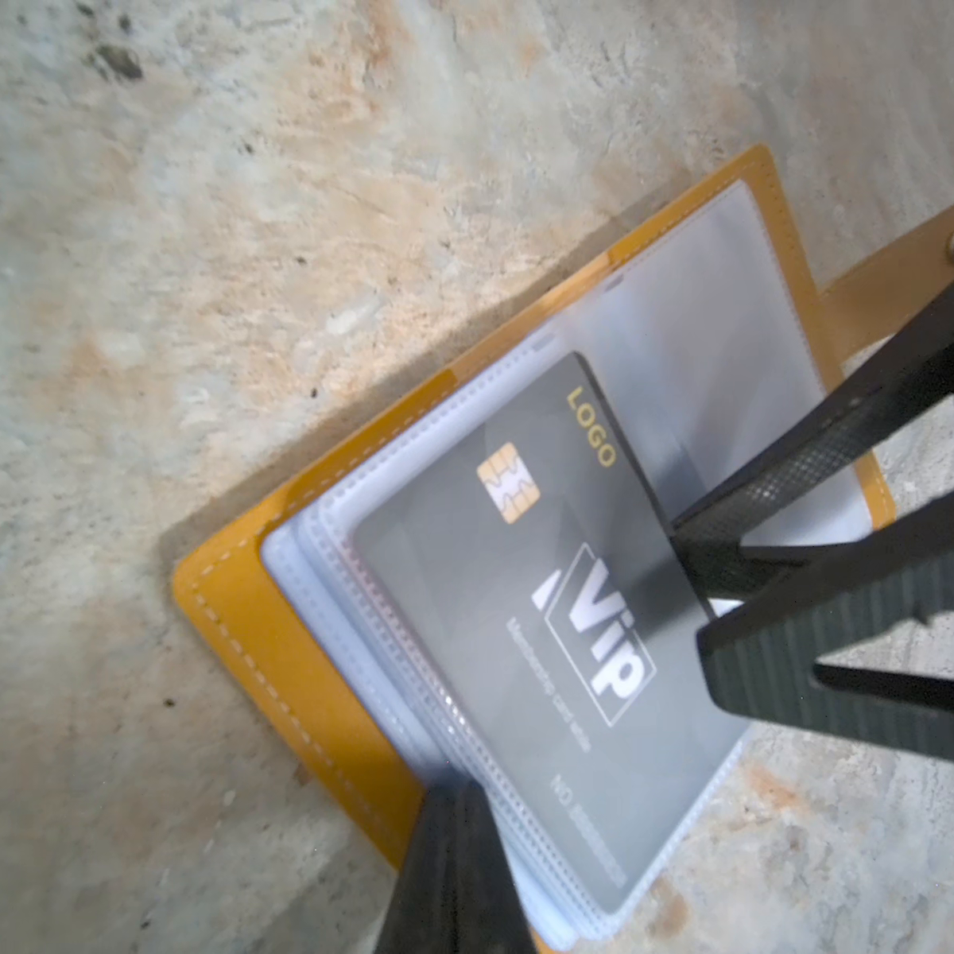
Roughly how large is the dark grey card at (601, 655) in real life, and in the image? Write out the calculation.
Physical size ≈ 8.5 cm
Edges: (461, 442), (695, 798)
Size in the image = √((695 - 461)² + (798 - 442)²) = 426 px
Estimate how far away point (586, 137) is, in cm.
11.9
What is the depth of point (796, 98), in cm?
15.2
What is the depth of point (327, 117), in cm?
9.5
